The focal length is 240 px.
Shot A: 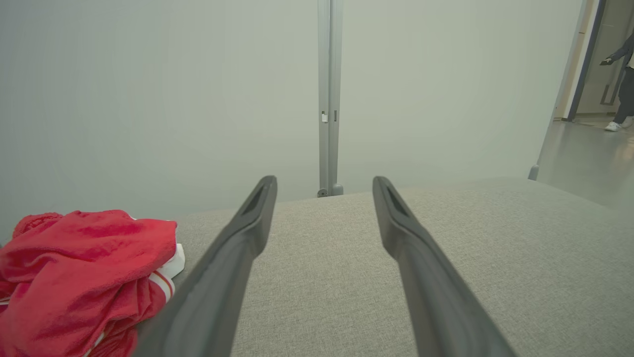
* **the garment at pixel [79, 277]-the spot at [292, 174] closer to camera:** the garment at pixel [79, 277]
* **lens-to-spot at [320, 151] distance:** 80 centimetres
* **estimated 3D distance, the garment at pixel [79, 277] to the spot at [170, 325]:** 20 centimetres
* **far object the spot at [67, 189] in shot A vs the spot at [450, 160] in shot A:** the spot at [450, 160] in shot A
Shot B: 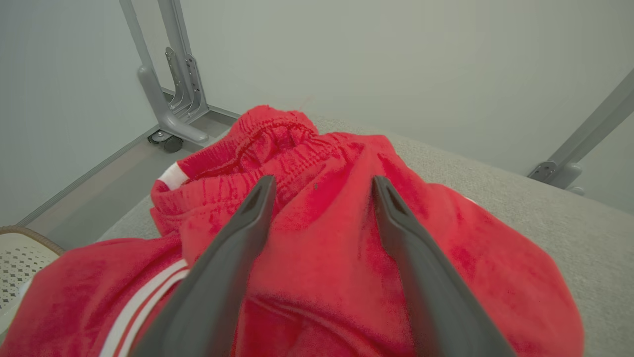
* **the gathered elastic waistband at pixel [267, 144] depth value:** 14 centimetres
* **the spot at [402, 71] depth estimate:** 52 centimetres
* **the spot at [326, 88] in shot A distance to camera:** 74 centimetres
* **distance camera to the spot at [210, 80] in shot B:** 74 centimetres
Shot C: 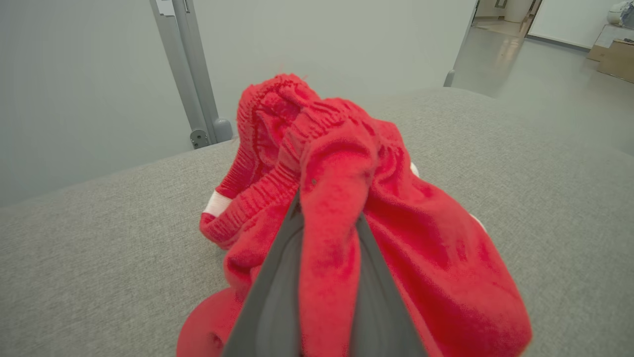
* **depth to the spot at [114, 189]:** 23 centimetres
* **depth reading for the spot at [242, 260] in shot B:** 7 centimetres
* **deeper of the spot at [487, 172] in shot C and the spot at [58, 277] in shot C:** the spot at [487, 172] in shot C
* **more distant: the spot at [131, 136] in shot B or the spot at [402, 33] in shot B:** the spot at [131, 136] in shot B
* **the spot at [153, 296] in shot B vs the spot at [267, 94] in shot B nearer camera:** the spot at [153, 296] in shot B
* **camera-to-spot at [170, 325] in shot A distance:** 5 centimetres
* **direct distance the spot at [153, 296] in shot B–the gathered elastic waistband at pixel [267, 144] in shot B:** 9 centimetres
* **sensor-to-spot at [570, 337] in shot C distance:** 13 centimetres
